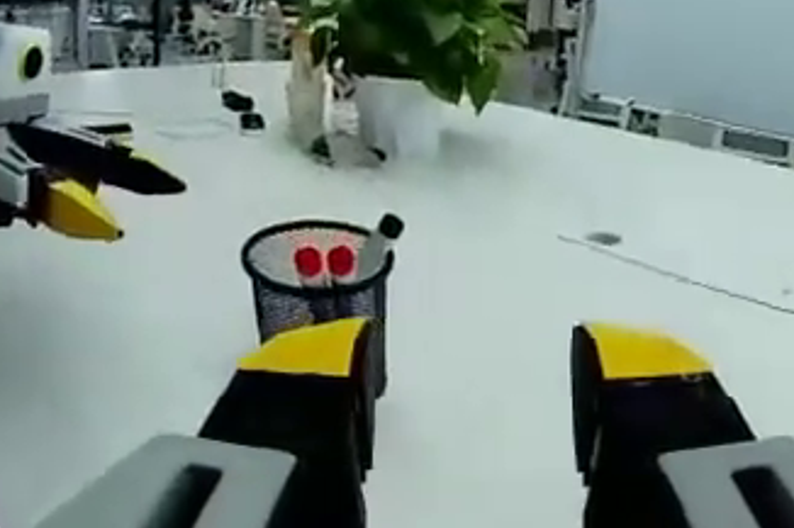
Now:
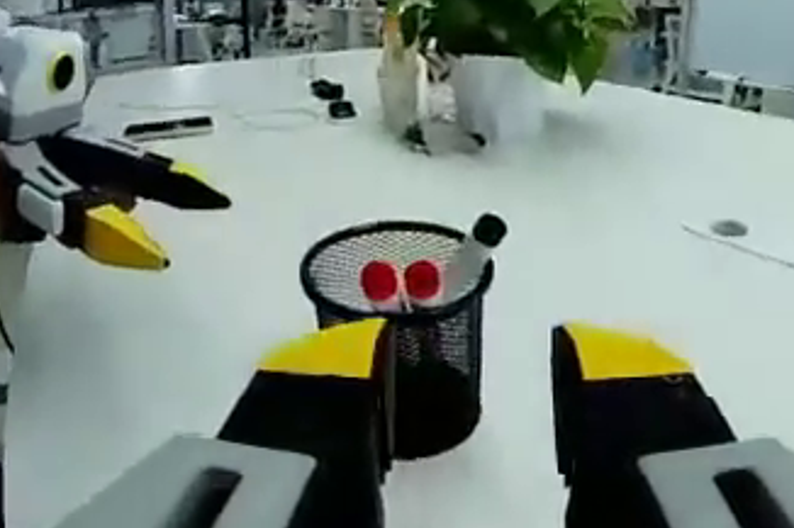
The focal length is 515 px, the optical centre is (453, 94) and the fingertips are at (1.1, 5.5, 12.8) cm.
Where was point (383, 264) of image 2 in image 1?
[311, 249]
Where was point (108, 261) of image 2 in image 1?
[70, 233]
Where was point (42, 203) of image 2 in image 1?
[9, 178]
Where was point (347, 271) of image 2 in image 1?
[282, 254]
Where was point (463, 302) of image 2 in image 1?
[371, 281]
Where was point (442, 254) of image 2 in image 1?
[353, 244]
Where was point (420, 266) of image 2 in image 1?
[339, 250]
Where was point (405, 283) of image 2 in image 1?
[328, 264]
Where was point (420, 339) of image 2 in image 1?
[337, 311]
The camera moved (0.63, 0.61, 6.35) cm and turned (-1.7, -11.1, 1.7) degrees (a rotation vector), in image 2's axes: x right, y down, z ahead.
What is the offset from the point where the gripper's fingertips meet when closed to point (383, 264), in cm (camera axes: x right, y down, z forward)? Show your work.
Same point in image 1: (311, 249)
Lens distortion: too large to triangulate
Estimated depth: about 18.6 cm
Right of the camera: about -2.7 cm
Down from the camera: about 6.5 cm
Offset = (right, down, depth) - fingertips = (-2.7, 6.5, 18.6) - (1.1, 5.5, 12.8) = (-3.8, 1.0, 5.8) cm
If I closed now, would that point be between the fingertips? no
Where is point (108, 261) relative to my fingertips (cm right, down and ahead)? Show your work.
Same point in image 1: (70, 233)
Lens distortion: too large to triangulate
Estimated depth: about 22.1 cm
Right of the camera: about -18.7 cm
Down from the camera: about 9.1 cm
Offset = (right, down, depth) - fingertips = (-18.7, 9.1, 22.1) - (1.1, 5.5, 12.8) = (-19.8, 3.6, 9.3) cm
If I closed now, would that point be between the fingertips? no
